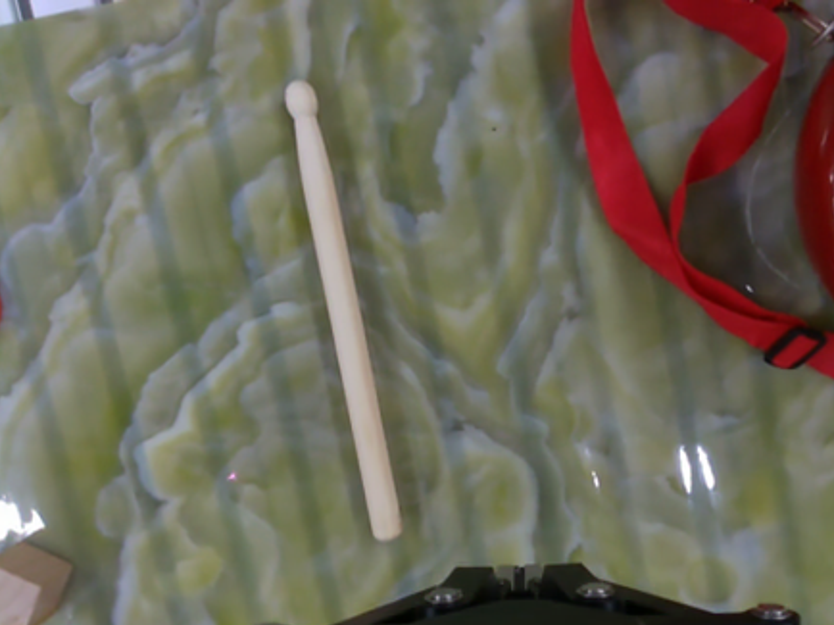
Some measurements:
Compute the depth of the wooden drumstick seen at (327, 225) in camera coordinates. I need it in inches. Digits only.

16.5

